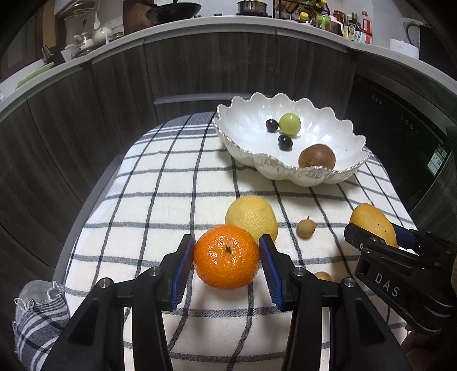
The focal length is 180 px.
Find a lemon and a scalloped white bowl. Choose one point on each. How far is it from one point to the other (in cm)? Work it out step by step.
Lemon: at (250, 213), depth ≈ 16.5 cm
Scalloped white bowl: at (238, 124), depth ≈ 33.6 cm
Difference across the image ≈ 16.0 cm
Depth difference = 33.6 - 16.5 = 17.1 cm
Total distance = √(difference across the image² + depth difference²) = √(16.0² + 17.1²) = 23.4 cm
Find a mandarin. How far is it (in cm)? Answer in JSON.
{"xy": [226, 252], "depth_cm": 10.2}
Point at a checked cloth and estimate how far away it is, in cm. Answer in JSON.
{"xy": [178, 181], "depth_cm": 26.8}
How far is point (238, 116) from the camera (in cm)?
33.9
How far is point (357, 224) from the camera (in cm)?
13.9
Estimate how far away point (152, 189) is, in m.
0.26
